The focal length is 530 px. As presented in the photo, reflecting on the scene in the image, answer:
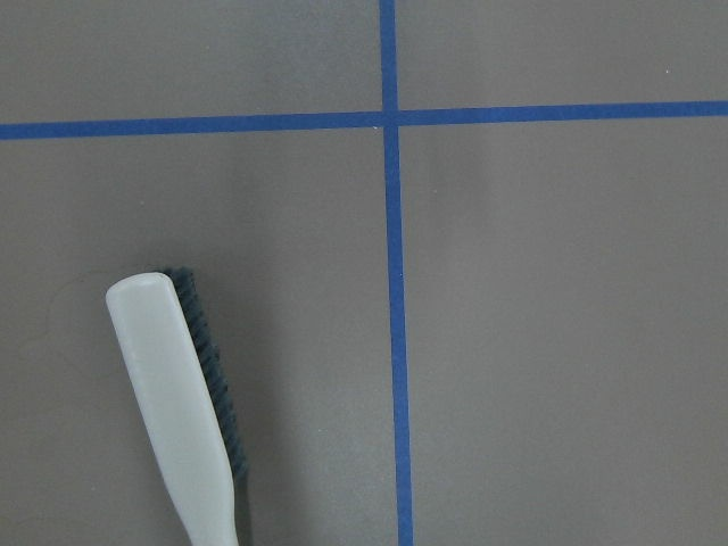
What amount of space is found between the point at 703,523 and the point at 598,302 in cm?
17.1

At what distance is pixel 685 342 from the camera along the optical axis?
354 millimetres

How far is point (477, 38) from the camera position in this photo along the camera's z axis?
344mm

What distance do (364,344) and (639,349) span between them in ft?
0.608

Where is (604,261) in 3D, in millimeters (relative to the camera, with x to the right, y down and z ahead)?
(160, -7, 351)

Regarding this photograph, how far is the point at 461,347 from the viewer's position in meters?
0.351

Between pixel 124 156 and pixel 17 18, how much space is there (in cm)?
11.1

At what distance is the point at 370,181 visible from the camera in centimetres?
34.6

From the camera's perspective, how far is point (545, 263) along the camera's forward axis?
1.149 ft

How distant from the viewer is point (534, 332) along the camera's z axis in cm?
35.2

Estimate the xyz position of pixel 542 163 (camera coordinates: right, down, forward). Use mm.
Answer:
(117, -72, 348)

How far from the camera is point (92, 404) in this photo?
34.6 cm

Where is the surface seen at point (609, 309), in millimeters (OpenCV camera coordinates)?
(163, 26, 352)

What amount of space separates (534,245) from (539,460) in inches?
5.70

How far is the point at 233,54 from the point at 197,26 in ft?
0.095

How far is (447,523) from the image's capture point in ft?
1.162

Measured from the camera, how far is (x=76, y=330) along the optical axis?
13.53 inches

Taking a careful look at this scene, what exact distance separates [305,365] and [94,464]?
0.154 m
